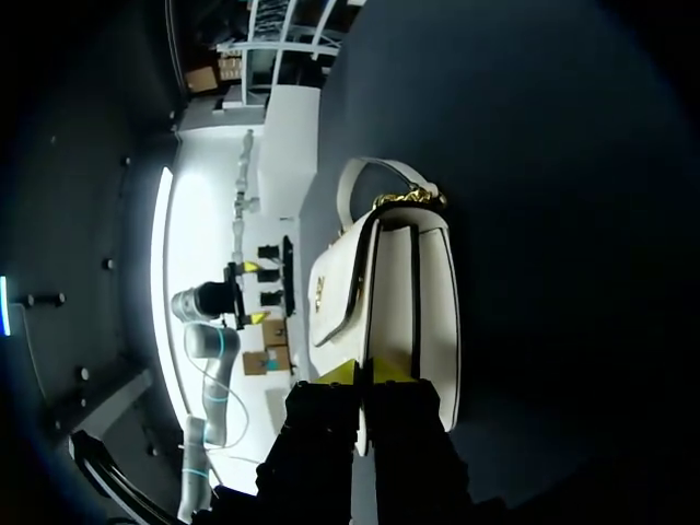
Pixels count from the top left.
(1) What's the distance to point x=214, y=182 from the camera position?
Solution: Approx. 2.57m
(2) What's the distance to the bag located at x=394, y=307 from the camera position?
Solution: Approx. 0.12m
(3) What's the distance to point x=190, y=142 from the camera position?
Solution: Approx. 2.44m
(4) What's the distance to point x=256, y=427 from the camera position?
Solution: Approx. 2.45m
(5) What's the distance to point x=189, y=372 from the camera position?
Solution: Approx. 2.30m
(6) What's the distance to point x=167, y=337 from the camera position?
Solution: Approx. 2.21m
(7) Checking: how far is point x=254, y=372 from my camera right now?
Solution: Approx. 2.29m
